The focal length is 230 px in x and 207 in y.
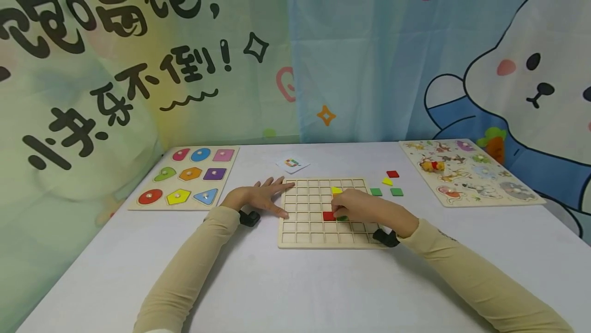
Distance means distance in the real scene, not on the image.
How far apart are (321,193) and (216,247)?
0.923 ft

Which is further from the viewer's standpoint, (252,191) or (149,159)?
(149,159)

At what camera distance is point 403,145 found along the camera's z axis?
0.71 metres

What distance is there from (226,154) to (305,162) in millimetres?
251

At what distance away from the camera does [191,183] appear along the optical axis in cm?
62.0

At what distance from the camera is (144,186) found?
2.024 feet

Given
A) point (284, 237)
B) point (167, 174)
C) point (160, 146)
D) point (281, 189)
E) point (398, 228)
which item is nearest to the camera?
point (398, 228)

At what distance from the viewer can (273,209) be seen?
51.3 centimetres

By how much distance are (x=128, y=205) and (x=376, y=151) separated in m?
0.70

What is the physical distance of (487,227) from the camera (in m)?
0.48

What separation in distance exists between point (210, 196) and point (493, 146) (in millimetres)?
827

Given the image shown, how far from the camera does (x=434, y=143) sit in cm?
71.4

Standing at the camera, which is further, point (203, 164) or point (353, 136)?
point (353, 136)

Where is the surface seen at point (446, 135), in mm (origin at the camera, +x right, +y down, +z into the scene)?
(521, -113, 746)

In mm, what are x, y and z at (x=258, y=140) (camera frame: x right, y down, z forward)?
(-102, -104, 808)

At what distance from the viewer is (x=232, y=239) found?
47.4 centimetres

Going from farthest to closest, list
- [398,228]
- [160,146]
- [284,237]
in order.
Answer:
[160,146] → [284,237] → [398,228]

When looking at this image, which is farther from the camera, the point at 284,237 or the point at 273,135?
the point at 273,135

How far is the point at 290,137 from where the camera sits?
2.594 feet

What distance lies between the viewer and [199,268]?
0.38 m

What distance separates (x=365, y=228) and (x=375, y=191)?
124mm

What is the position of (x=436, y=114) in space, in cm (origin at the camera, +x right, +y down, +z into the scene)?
(46.5, -18.1, 71.4)

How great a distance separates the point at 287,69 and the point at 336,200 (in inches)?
17.27
